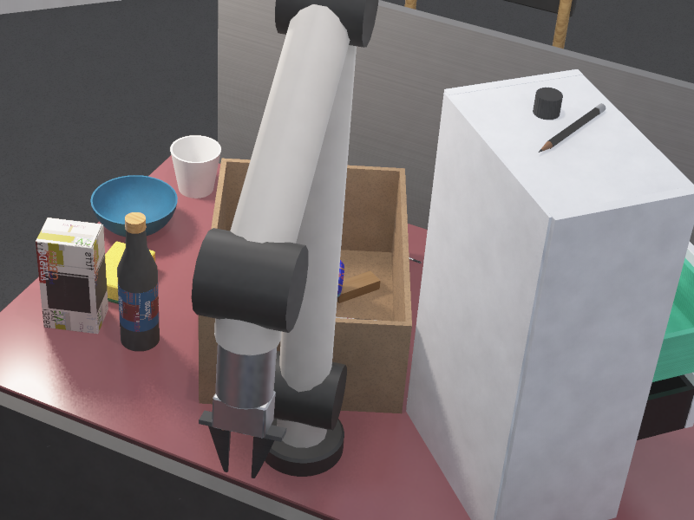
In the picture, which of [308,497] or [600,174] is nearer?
[600,174]

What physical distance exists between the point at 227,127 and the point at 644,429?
46.61 inches

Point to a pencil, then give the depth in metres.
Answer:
[573, 127], 1.635 metres

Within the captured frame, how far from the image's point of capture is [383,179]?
224.4cm

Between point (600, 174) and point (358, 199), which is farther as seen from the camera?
point (358, 199)

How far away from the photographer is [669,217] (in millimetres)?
1562

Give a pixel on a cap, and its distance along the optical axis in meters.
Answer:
(547, 103), 1.649 meters

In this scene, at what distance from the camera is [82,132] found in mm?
3865

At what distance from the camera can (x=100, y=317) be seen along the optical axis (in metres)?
2.126

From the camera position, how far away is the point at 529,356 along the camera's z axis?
1615mm

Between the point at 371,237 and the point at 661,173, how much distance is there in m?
0.802

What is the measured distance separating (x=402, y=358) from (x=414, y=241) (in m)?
0.446

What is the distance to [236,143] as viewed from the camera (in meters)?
2.716

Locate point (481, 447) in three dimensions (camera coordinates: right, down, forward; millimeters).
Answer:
(176, 245, 1789)

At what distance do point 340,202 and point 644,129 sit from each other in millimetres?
822

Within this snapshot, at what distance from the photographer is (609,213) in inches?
59.86

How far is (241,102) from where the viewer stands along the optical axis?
265.4cm

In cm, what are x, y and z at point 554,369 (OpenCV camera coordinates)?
(25.0, 13.2, 164.7)

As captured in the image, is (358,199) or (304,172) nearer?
(304,172)
